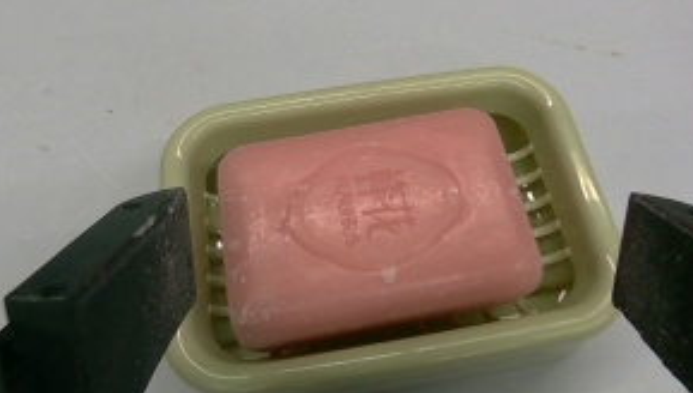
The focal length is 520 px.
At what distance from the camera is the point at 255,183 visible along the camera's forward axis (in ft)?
0.430

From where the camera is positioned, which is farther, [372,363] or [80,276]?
[372,363]

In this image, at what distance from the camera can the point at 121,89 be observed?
0.656ft

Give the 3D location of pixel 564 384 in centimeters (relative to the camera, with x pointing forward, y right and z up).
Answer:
(15.2, 6.4, -5.5)

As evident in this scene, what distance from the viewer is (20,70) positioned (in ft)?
0.673

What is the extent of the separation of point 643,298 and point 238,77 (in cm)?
16.0

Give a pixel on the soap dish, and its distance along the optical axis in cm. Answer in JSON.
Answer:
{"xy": [574, 197], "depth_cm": 14.4}

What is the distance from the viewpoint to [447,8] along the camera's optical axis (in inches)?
8.40

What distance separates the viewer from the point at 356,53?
0.205 metres

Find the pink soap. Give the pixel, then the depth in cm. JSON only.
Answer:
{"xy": [372, 224], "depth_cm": 12.6}

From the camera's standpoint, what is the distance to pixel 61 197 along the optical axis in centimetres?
18.2

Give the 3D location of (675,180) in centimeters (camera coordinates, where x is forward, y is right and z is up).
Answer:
(17.8, 11.4, 0.5)

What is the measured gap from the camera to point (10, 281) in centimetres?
16.9

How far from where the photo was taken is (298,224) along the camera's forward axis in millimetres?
126

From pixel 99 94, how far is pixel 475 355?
0.165m

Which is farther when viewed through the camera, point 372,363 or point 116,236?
point 372,363

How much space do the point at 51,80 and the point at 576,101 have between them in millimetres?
202

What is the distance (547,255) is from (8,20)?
0.229m

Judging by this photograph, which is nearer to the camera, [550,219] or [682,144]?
[550,219]
